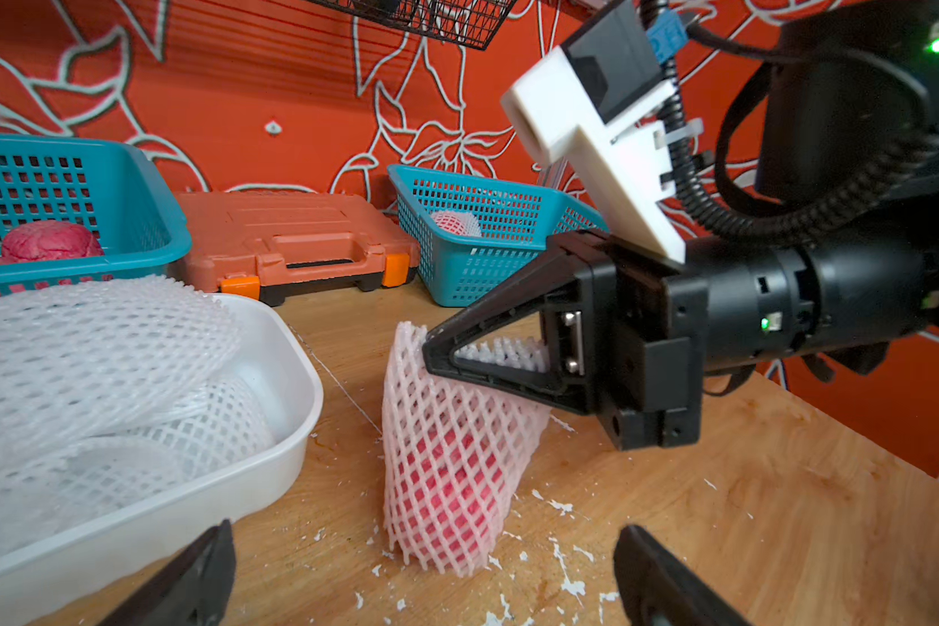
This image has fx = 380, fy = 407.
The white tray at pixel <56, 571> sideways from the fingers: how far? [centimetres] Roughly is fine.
Should be 16 centimetres to the left.
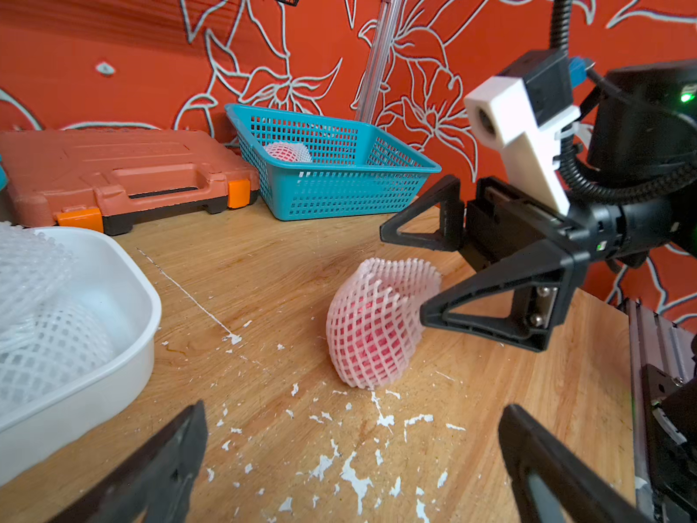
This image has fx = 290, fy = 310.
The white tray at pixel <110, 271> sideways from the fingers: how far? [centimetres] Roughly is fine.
Should be 21 centimetres to the left.
